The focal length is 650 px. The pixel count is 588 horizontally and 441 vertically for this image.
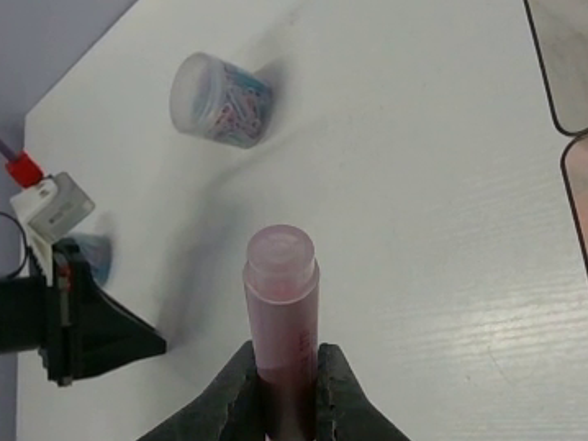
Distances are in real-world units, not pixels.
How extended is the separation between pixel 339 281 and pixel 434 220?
0.079 meters

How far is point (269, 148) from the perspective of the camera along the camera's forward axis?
481mm

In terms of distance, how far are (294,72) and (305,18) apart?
3.8 centimetres

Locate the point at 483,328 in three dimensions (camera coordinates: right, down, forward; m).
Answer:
(0.096, 0.055, 0.320)

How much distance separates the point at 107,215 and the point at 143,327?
192 millimetres

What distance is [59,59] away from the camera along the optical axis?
0.806m

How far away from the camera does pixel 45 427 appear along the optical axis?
0.744m

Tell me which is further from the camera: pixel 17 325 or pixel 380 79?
pixel 17 325

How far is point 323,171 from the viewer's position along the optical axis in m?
0.432

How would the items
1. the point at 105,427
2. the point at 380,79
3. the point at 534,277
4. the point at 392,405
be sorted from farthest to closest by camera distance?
the point at 105,427, the point at 380,79, the point at 392,405, the point at 534,277

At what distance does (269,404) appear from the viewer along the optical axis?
0.410 feet

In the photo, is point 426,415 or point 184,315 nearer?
point 426,415

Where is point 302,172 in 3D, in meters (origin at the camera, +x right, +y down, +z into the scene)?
(0.006, -0.032, 0.448)

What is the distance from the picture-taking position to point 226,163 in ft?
1.714

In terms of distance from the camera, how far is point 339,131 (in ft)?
1.392

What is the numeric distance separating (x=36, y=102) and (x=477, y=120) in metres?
0.724

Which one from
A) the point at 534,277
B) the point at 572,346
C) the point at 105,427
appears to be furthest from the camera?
the point at 105,427

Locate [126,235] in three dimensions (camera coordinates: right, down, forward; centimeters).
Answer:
(-16.4, 1.5, 64.0)

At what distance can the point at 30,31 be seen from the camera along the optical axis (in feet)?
2.458

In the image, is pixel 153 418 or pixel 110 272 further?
pixel 110 272

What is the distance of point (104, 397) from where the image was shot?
2.081ft

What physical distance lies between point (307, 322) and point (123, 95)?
62.6cm

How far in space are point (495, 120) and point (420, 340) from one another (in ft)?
0.405
